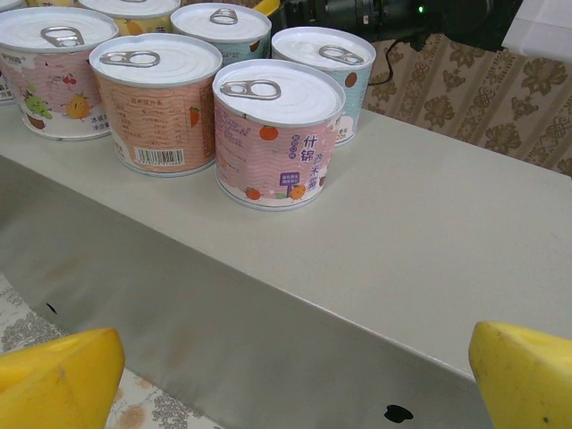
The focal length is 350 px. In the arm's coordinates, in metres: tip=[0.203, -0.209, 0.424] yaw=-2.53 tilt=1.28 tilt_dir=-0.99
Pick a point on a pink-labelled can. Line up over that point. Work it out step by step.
Pink-labelled can: pixel (277, 107)
Going straight down, the gripper lands at: (278, 416)
Gap right in the image ≈ -0.008 m
Gap up in the image ≈ 0.129 m
Image right, in the arm's axes = (cos(yaw), sin(yaw)) = (cos(-2.53), sin(-2.53)) = (-0.819, -0.574)
Image up, in the arm's axes = (-sin(yaw), cos(yaw)) = (0.574, -0.819)
Move = gap right · image right + gap up · image up = -0.008 · (-0.819, -0.574) + 0.129 · (0.574, -0.819) = (0.081, -0.101) m
Goal = tip + move = (0.203, -0.209) + (0.081, -0.101) = (0.284, -0.310) m
Length of the move = √(0.081² + (-0.101)²) = 0.129 m
Lined up already (within 0.02 m)? 0.129 ≥ 0.02, so no
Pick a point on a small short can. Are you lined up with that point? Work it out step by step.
Small short can: pixel (235, 29)
Going straight down, the gripper lands at: (278, 416)
Gap right in the image ≈ -0.043 m
Gap up in the image ≈ 0.239 m
Image right, in the arm's axes = (cos(yaw), sin(yaw)) = (cos(-2.53), sin(-2.53)) = (-0.819, -0.574)
Image up, in the arm's axes = (-sin(yaw), cos(yaw)) = (0.574, -0.819)
Move = gap right · image right + gap up · image up = -0.043 · (-0.819, -0.574) + 0.239 · (0.574, -0.819) = (0.172, -0.171) m
Goal = tip + move = (0.203, -0.209) + (0.172, -0.171) = (0.375, -0.380) m
Length of the move = √(0.172² + (-0.171)²) = 0.243 m
Lined up (within 0.02 m)? 0.243 ≥ 0.02, so no
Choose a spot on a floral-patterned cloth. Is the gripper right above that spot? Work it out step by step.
Floral-patterned cloth: pixel (141, 407)
Going straight down, the gripper lands at: (278, 416)
Gap right in the image ≈ -0.150 m
Gap up in the image ≈ 0.110 m
Image right, in the arm's axes = (cos(yaw), sin(yaw)) = (cos(-2.53), sin(-2.53)) = (-0.819, -0.574)
Image up, in the arm's axes = (-sin(yaw), cos(yaw)) = (0.574, -0.819)
Move = gap right · image right + gap up · image up = -0.150 · (-0.819, -0.574) + 0.110 · (0.574, -0.819) = (0.186, -0.004) m
Goal = tip + move = (0.203, -0.209) + (0.186, -0.004) = (0.389, -0.213) m
Length of the move = √(0.186² + (-0.004)²) = 0.186 m
Lined up (within 0.02 m)? 0.186 ≥ 0.02, so no
